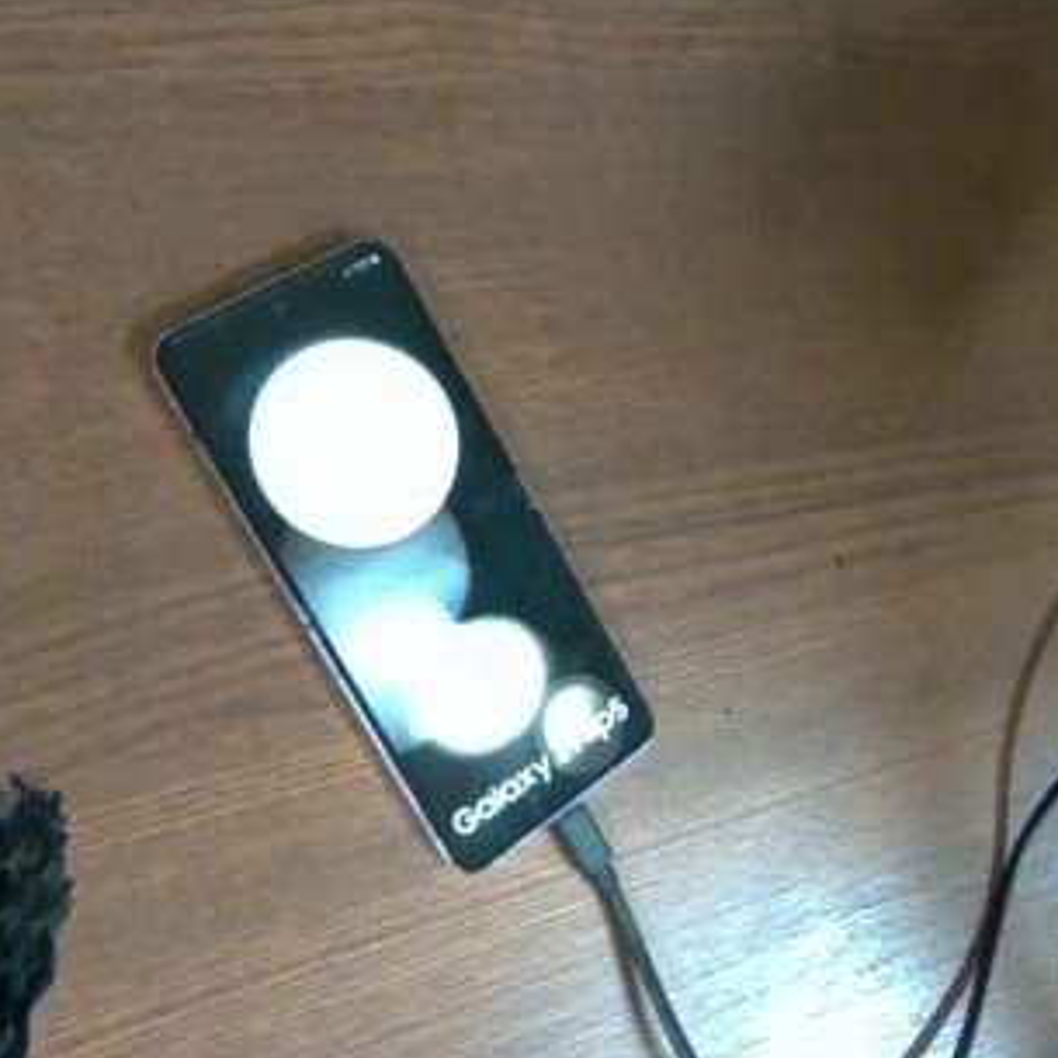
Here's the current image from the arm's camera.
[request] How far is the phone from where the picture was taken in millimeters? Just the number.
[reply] 301
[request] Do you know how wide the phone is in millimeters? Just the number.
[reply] 70
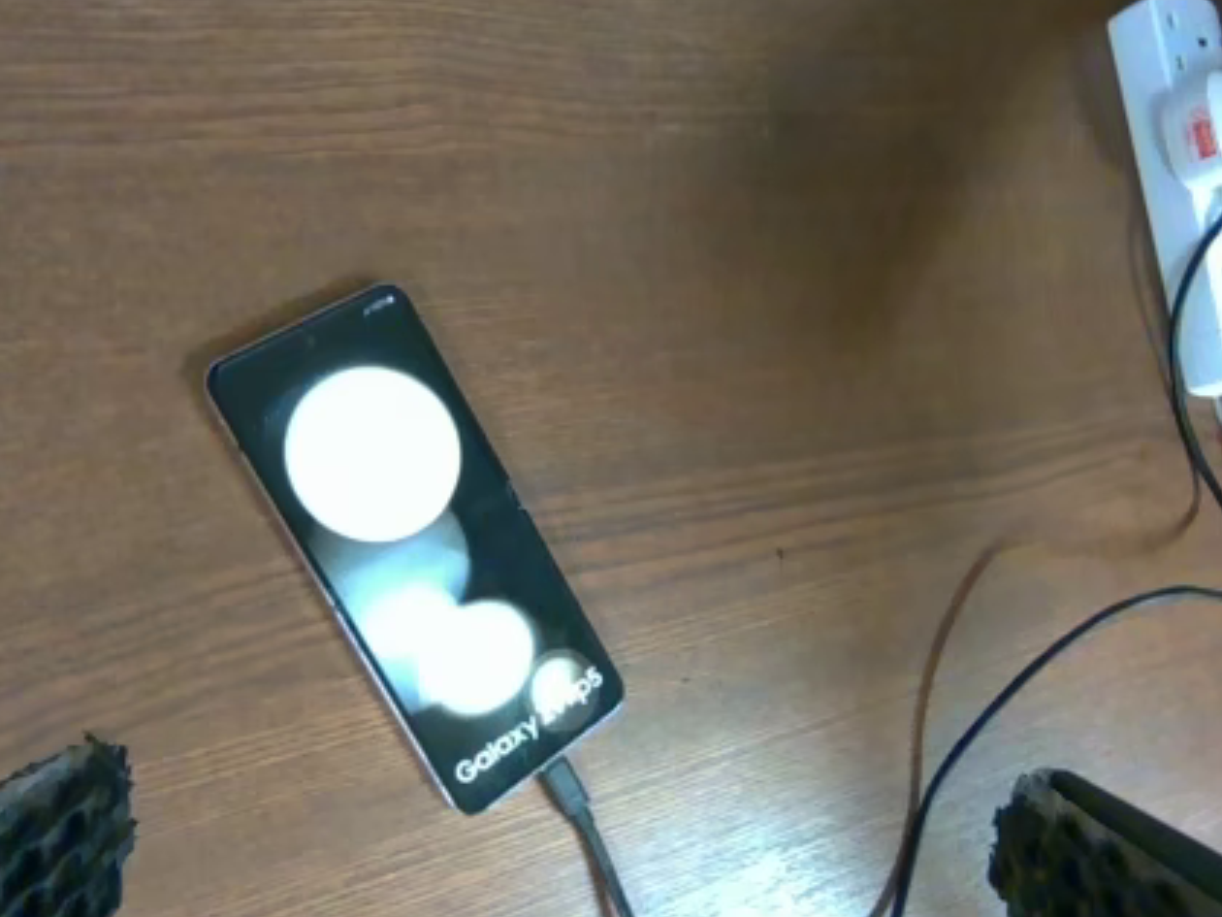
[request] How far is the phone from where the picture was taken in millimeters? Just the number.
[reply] 301
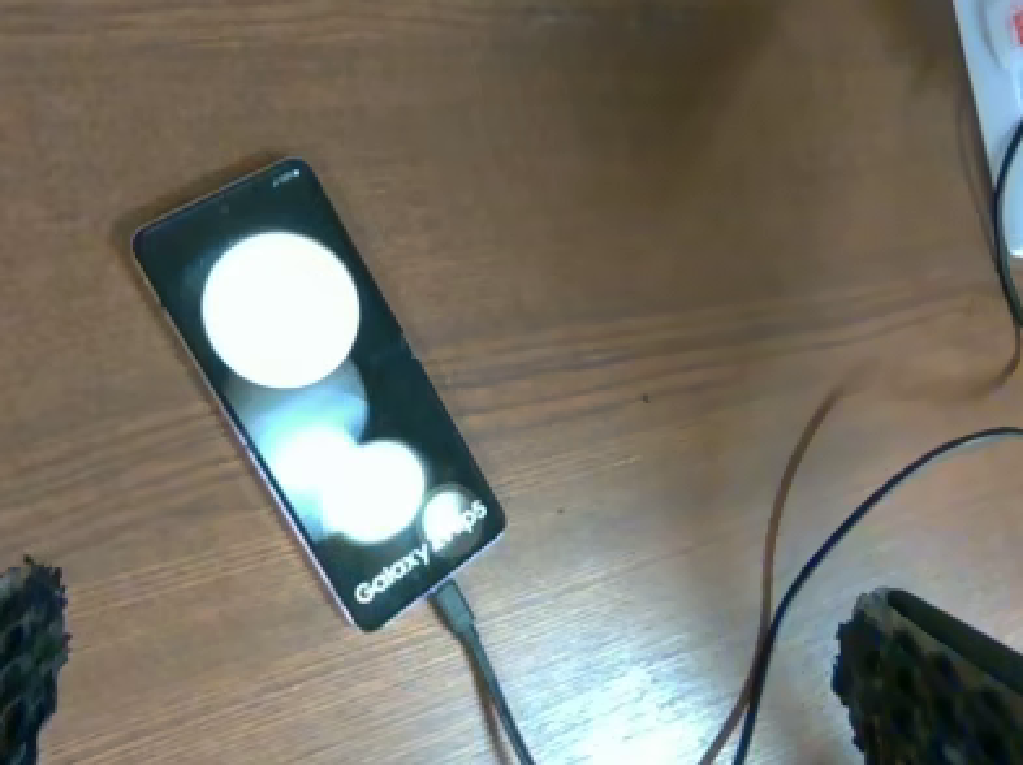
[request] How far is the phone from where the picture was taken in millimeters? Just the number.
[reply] 301
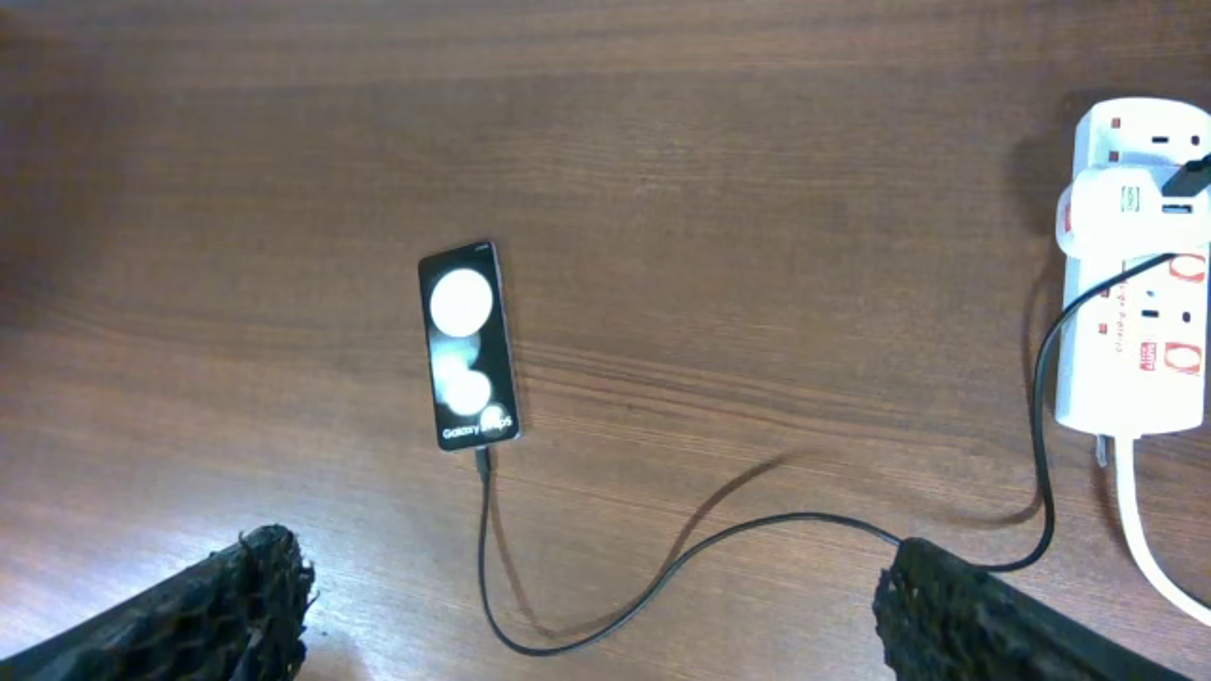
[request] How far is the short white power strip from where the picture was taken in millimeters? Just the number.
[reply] 354
